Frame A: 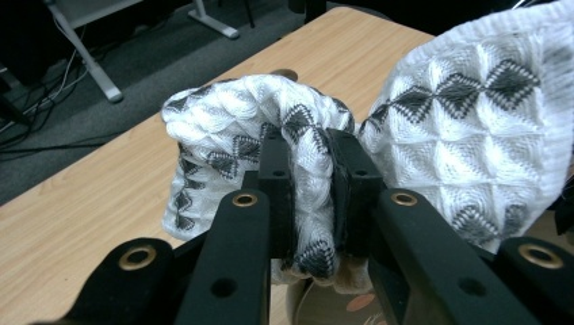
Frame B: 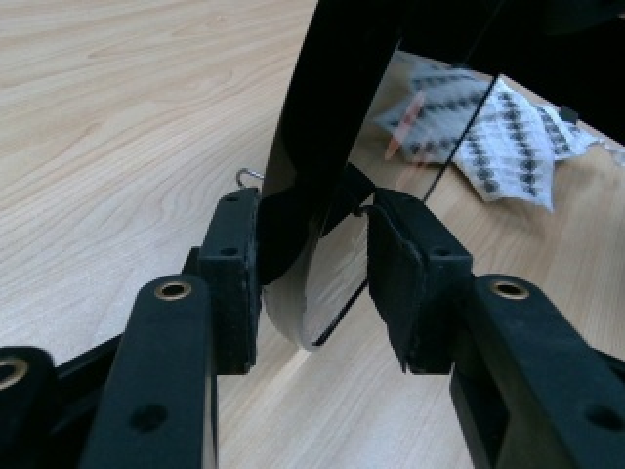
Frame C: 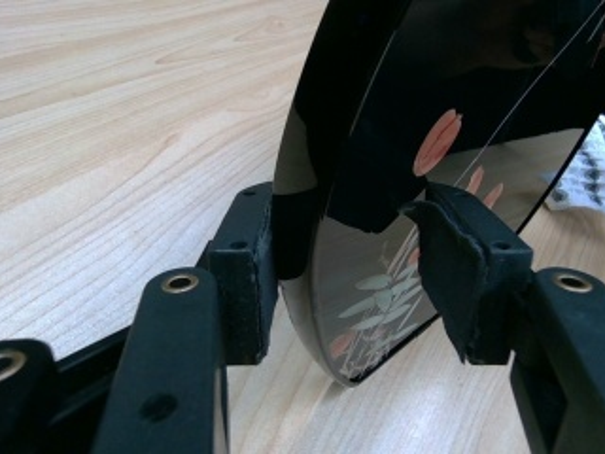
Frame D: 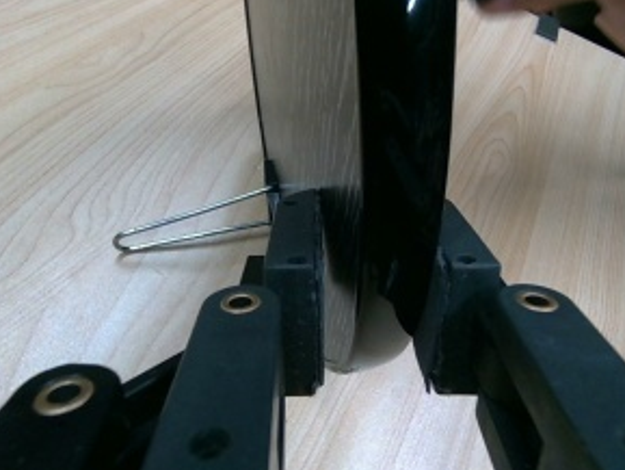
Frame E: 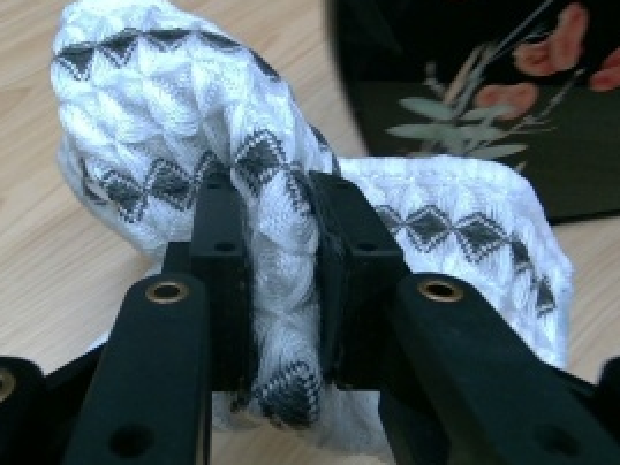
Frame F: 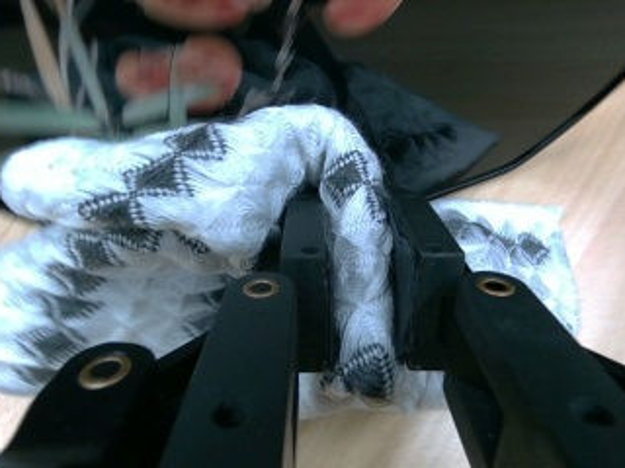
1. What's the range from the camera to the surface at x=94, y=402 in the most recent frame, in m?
about 0.054 m
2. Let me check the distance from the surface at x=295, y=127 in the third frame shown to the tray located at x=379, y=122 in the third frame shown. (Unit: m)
about 0.016 m
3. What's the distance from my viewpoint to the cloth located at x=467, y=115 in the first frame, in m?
about 0.092 m
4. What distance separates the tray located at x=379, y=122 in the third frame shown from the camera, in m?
about 0.076 m
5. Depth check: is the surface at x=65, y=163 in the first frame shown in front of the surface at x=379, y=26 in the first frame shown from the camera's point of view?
no
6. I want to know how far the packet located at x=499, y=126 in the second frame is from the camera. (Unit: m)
about 0.349 m
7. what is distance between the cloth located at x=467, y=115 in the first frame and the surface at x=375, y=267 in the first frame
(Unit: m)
about 0.056 m
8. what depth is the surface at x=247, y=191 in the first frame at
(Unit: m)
about 0.078 m
